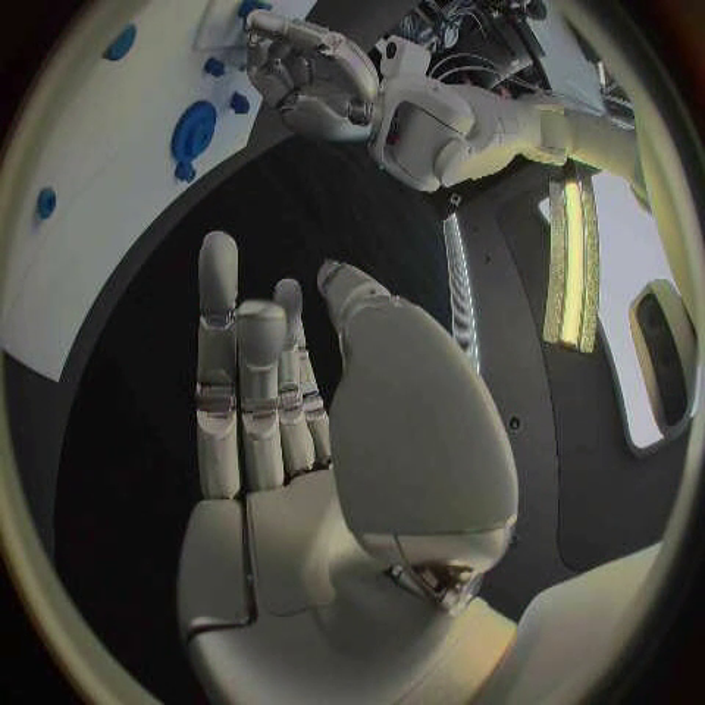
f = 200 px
Q1. How far would I have to move to get from pixel (519, 428) to pixel (501, 357) in a straight line in inches? Use a full sentence.
A1. Pixel (519, 428) and pixel (501, 357) sit about 16.9 in from each other.

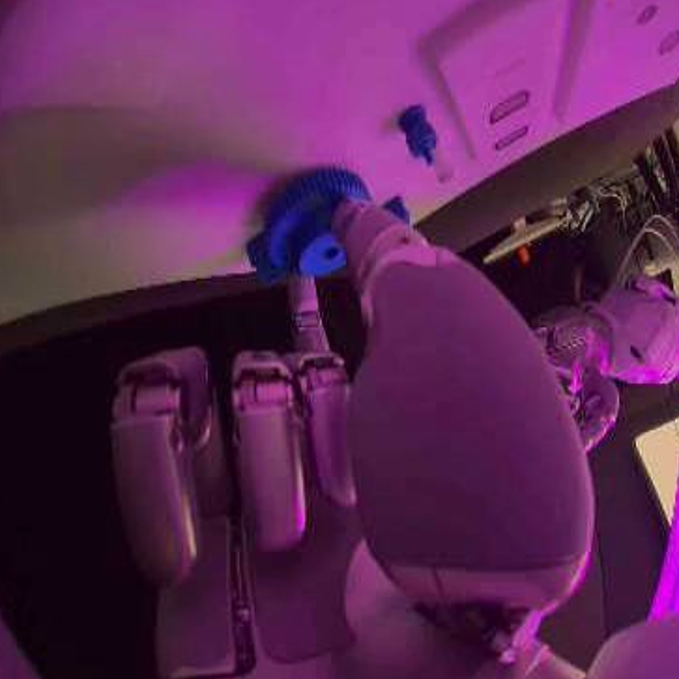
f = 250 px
Q2. How far would I have to move to get from the small blue peg at (419, 128) to pixel (272, 100) in a straight line in inches? Use a full sentence.
A2. The small blue peg at (419, 128) and pixel (272, 100) sit about 2.4 in from each other.

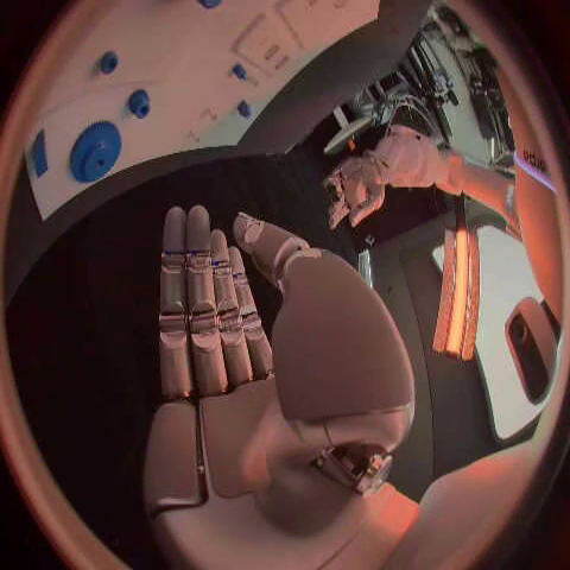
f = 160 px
Q3. How far would I have to move to get from pixel (164, 150) to pixel (208, 122) in a straight line in inches? Use a full sentence.
A3. Pixel (164, 150) and pixel (208, 122) sit about 3.1 in from each other.

